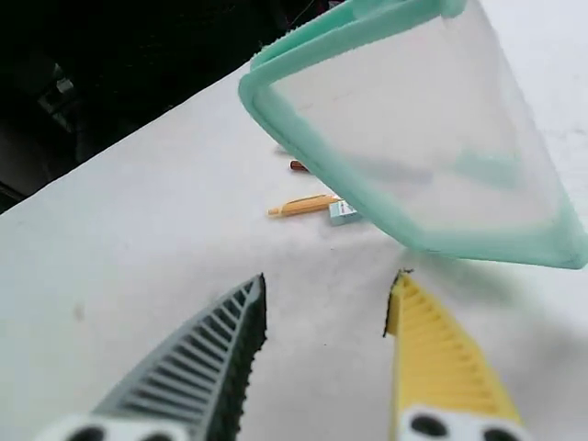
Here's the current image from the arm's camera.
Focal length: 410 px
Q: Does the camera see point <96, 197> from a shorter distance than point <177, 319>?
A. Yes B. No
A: B
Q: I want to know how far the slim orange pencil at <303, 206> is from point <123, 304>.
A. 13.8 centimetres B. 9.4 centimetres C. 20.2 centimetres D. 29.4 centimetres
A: C
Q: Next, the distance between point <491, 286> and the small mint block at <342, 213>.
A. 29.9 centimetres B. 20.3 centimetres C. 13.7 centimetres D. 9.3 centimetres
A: C
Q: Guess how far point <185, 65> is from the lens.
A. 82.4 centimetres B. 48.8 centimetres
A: A
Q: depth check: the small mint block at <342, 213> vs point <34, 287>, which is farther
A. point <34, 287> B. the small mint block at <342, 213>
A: A
